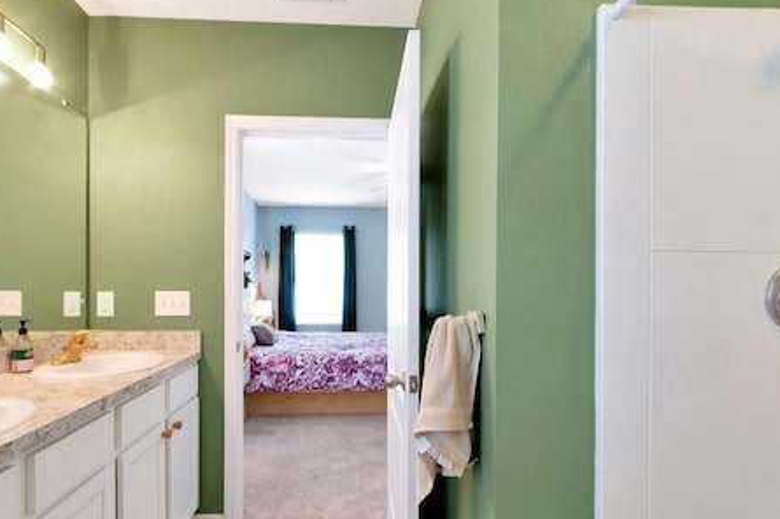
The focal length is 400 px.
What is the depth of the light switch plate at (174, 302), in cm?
200.8
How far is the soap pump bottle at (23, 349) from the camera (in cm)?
152.1
